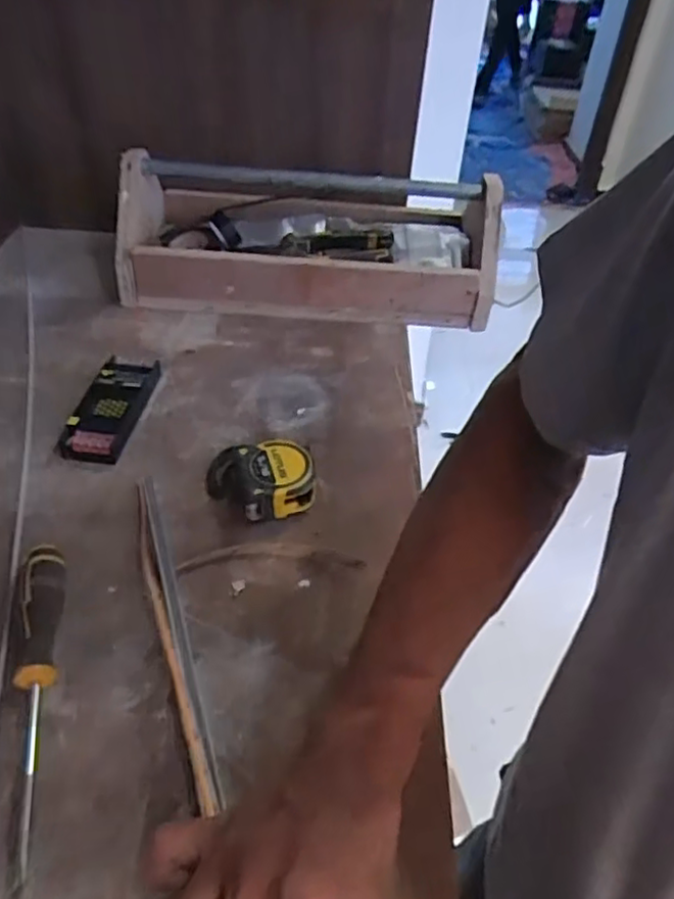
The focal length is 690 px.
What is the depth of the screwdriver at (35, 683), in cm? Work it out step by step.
Edges: (46, 546), (22, 894)
Actual size parallel to the image plane ≈ 22.2 cm
Apparent size = √((46 − 22)² + (894 − 546)²) = 349 px
Depth = focal length × actual size ÷ apparent size = 690 × 22.2 ÷ 349 = 43.9 cm
